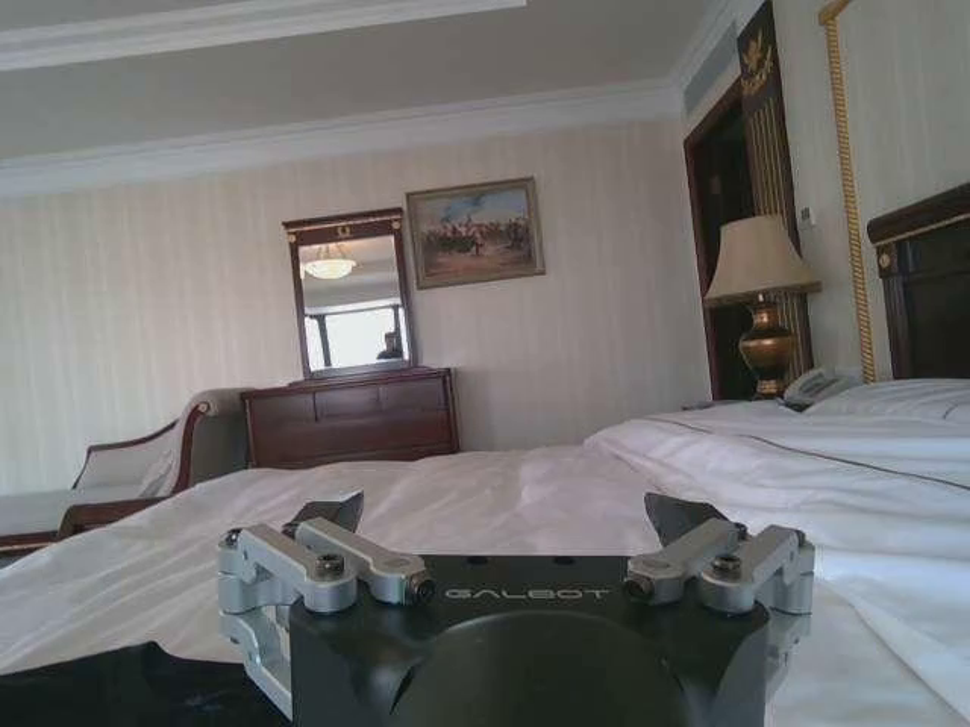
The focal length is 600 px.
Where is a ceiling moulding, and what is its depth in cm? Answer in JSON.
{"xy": [228, 23], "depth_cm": 258.4}
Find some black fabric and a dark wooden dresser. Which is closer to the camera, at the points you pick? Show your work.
Black fabric: pixel (137, 685), depth ≈ 48.2 cm
Dark wooden dresser: pixel (388, 415), depth ≈ 309.3 cm
Compare the depths: 48.2 < 309.3
Closer: black fabric
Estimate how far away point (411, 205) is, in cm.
353.0
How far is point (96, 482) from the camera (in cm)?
340.7
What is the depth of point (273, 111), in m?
3.291
